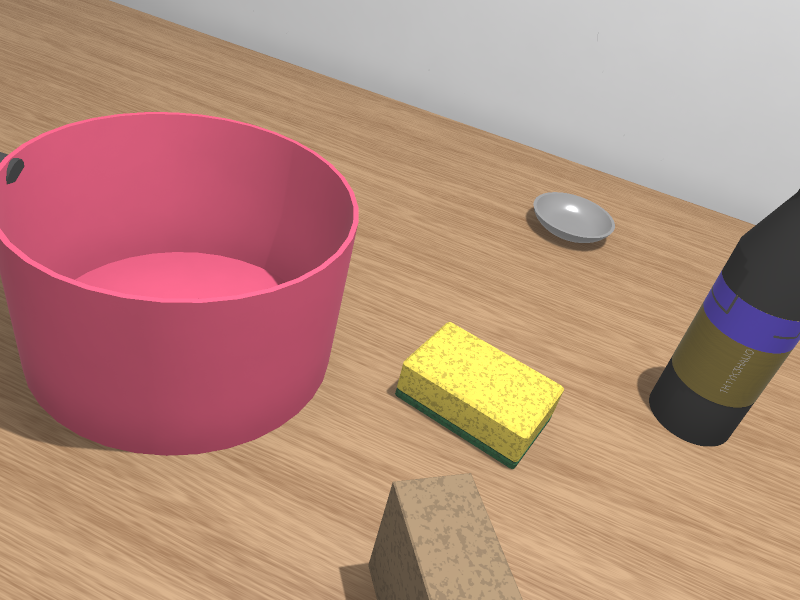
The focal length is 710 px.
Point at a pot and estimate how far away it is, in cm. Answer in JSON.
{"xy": [176, 242], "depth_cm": 53.5}
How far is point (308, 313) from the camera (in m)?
0.39
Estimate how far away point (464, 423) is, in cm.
44.5
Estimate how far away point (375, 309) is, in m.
0.54
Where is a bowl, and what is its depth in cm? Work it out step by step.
Position in the image: (573, 217)
Endpoints: (534, 203), (610, 233)
Size in the image = √((610 − 534)² + (233 − 203)²) = 82 px
Actual size ≈ 7.7 cm
Distance from the camera = focal length × actual size ÷ size in the image = 710 × 7.7 ÷ 82 = 66.7 cm
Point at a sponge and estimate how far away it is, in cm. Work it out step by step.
Position in the image: (479, 393)
Endpoints: (416, 351), (541, 430)
Size in the image = √((541 − 416)² + (430 − 351)²) = 148 px
Actual size ≈ 9.3 cm
Distance from the camera = focal length × actual size ÷ size in the image = 710 × 9.3 ÷ 148 = 44.6 cm
